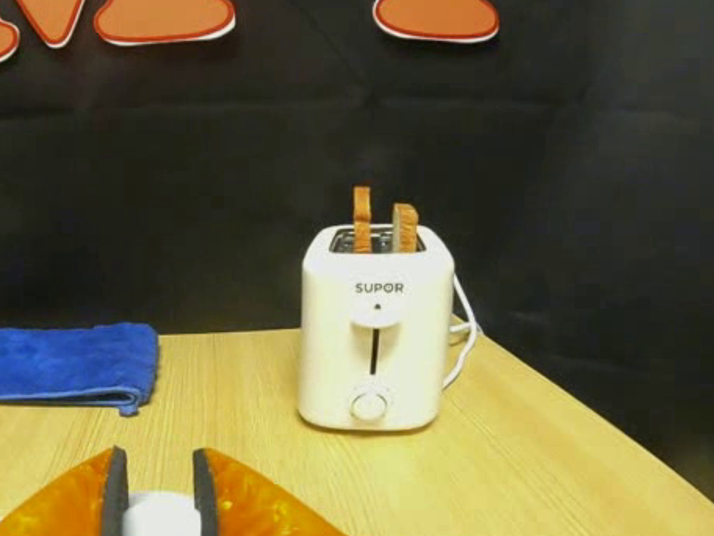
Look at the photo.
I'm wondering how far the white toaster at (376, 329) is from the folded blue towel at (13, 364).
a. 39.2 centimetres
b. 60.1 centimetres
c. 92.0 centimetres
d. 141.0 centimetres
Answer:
a.
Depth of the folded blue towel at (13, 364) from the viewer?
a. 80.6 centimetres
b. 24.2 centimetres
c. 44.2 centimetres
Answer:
c.
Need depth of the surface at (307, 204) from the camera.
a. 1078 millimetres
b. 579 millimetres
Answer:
b.
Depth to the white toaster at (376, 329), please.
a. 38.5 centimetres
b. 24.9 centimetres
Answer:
a.
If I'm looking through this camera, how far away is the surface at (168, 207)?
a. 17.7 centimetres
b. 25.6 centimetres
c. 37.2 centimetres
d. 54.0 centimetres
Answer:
d.
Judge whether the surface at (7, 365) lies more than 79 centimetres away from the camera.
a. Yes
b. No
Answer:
b.
